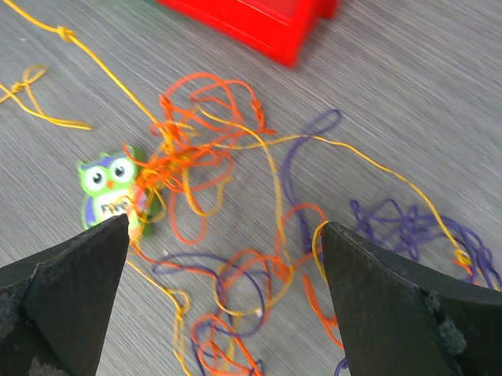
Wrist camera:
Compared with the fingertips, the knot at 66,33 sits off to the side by 143 millimetres to the left.
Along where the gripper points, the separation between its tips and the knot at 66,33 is 214 millimetres.
